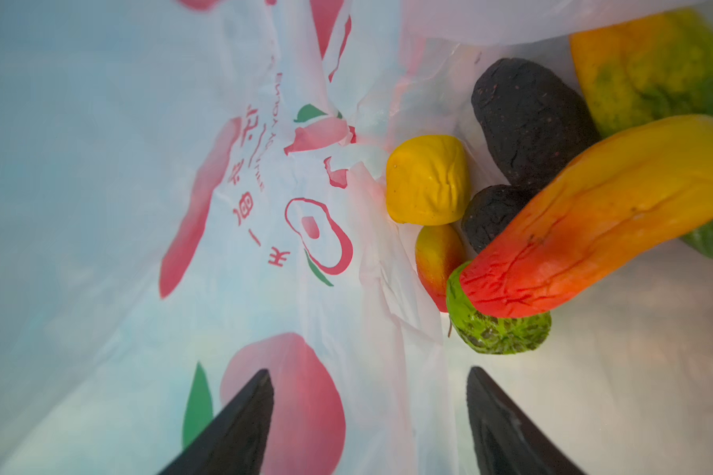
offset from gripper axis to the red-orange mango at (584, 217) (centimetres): right by 8.6, up by 4.6
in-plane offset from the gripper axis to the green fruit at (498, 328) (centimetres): right by 8.8, down by 4.3
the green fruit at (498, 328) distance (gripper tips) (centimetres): 11.9
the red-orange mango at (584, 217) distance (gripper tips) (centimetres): 10.4
